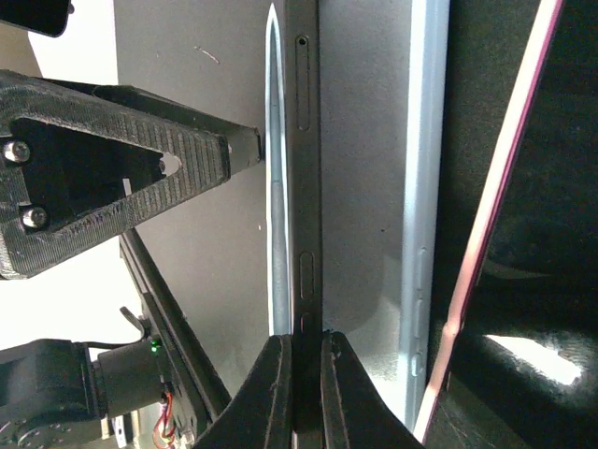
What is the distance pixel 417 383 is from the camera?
0.362ft

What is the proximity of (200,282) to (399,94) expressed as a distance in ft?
0.724

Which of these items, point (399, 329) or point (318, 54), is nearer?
point (318, 54)

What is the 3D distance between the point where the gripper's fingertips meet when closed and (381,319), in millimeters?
38

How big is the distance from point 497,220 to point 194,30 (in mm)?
221

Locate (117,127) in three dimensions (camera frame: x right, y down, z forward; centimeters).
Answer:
(-5.6, -3.1, 11.5)

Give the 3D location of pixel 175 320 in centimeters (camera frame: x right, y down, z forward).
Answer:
(-12.2, 9.6, 37.1)

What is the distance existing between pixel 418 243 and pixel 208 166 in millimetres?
71

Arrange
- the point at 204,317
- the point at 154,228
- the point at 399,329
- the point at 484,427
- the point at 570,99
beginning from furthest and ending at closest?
the point at 154,228 → the point at 204,317 → the point at 399,329 → the point at 484,427 → the point at 570,99

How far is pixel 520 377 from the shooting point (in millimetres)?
85

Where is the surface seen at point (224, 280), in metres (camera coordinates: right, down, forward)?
(-0.046, 0.036, 0.239)

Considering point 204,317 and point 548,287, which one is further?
point 204,317

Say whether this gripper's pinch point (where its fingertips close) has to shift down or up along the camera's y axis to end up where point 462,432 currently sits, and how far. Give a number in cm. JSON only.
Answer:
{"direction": "down", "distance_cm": 2.5}

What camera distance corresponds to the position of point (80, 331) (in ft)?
2.166

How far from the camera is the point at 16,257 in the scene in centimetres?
11.8

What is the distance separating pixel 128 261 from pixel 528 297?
1.888 feet

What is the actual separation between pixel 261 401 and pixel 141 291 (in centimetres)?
48.4

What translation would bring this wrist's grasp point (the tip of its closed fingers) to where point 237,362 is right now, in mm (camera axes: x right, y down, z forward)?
(-40, 56, 142)

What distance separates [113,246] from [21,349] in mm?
339

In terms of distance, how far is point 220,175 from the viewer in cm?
12.3

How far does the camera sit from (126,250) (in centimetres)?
55.8

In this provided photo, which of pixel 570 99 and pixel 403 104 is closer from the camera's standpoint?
pixel 570 99

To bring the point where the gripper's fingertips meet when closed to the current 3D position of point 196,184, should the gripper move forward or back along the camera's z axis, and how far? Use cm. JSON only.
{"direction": "forward", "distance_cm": 2.7}

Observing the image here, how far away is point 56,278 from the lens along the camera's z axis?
60.6 cm

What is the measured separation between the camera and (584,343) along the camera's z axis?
0.243ft

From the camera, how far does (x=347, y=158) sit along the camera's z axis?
12.8 centimetres

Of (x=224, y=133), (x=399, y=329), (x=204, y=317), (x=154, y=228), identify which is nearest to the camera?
(x=399, y=329)
